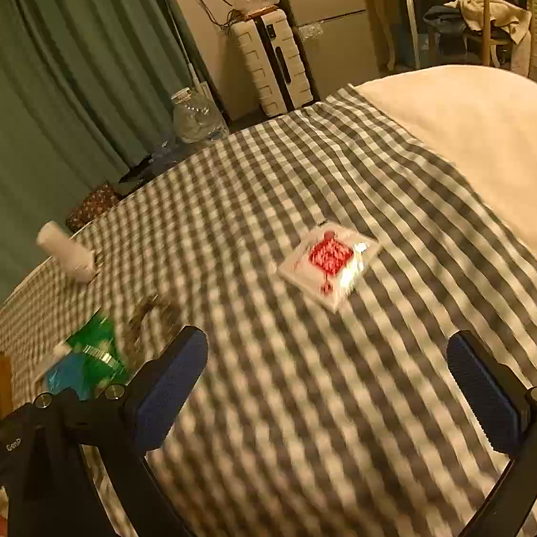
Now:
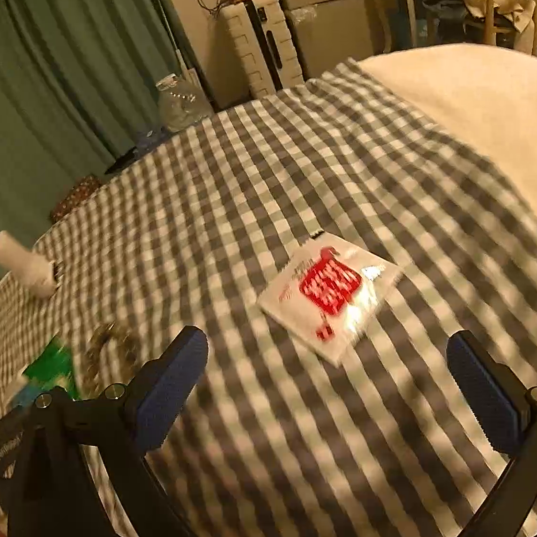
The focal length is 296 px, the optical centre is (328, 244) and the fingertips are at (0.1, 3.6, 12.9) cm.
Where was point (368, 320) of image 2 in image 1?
[357, 279]
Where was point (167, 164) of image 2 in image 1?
[199, 171]
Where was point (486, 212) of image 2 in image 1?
[446, 203]
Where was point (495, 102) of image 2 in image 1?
[469, 117]
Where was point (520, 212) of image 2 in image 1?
[473, 202]
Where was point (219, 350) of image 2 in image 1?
[248, 306]
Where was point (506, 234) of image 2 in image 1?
[460, 218]
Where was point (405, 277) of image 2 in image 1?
[384, 250]
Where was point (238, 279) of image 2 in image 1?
[263, 255]
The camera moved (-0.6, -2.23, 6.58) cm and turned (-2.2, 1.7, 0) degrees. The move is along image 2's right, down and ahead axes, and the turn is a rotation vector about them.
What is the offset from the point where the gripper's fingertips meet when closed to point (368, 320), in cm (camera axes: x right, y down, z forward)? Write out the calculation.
In image 1: (357, 279)
Lens distortion: small
Without the rotation = (357, 279) rotated by (2.2, -1.7, 0) degrees = (348, 267)
Shift in y = 267 - 320 = -53 px
Pixels from centre = 267 - 244 = 23 px
Depth = (focal length × move down - pixels from centre × move ahead) / shift = (296 × (-2.23) - 23 × 6.58) / (-53) = (-660.08 - 151.34) / (-53) = -811.42 / (-53) = 15.3 cm
Right of the camera ≈ 2.2 cm
Down from the camera ≈ 4.0 cm
Offset = (right, down, depth) - fingertips = (2.2, 4.0, 15.3) - (0.1, 3.6, 12.9) = (2.1, 0.4, 2.4) cm
Would the fingertips close on that exact spot? no
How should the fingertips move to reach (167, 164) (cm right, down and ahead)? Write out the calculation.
In image 1: (199, 171)
Lens distortion: too large to triangulate
Depth by eye ≈ 25.7 cm
Right of the camera ≈ -16.1 cm
Down from the camera ≈ -8.0 cm
Offset = (right, down, depth) - fingertips = (-16.1, -8.0, 25.7) - (0.1, 3.6, 12.9) = (-16.2, -11.6, 12.8) cm
Would the fingertips close on that exact spot? no
